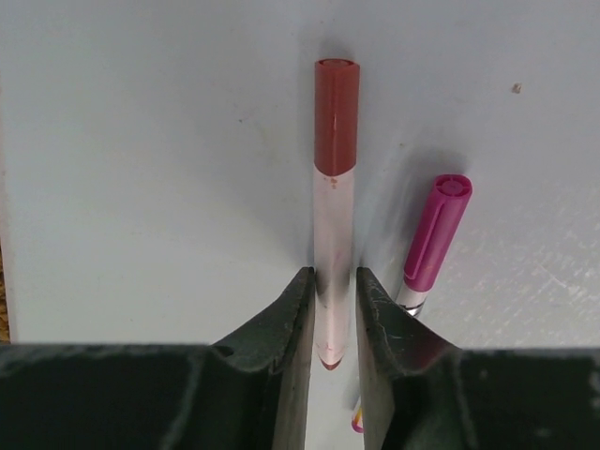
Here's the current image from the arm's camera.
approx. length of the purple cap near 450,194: 4 cm
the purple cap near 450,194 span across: 1 cm
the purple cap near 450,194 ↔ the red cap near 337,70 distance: 5 cm
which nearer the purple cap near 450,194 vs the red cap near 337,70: the red cap
